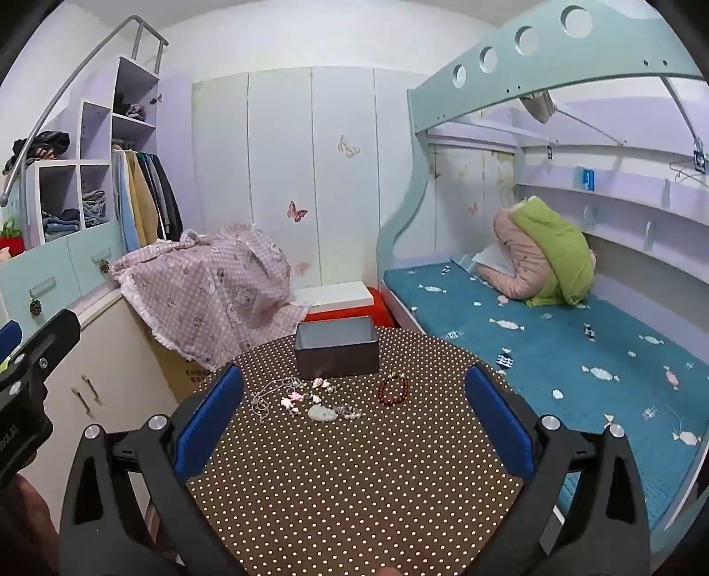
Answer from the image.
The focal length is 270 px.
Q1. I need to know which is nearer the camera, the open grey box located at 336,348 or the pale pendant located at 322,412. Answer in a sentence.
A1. The nearer to the camera, of the open grey box located at 336,348 and the pale pendant located at 322,412, is the pale pendant.

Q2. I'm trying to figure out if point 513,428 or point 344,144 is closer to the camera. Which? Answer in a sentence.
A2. In the comparison between point 513,428 and point 344,144, the closer to the camera is point 513,428.

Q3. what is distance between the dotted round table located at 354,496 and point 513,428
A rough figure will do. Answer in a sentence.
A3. The dotted round table located at 354,496 and point 513,428 sit about 27 cm from each other.

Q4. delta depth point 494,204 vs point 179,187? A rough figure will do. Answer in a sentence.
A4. Relative to point 179,187, point 494,204 is further back by 48 cm.

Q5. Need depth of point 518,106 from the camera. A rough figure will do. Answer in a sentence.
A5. The depth of point 518,106 is 147 cm.

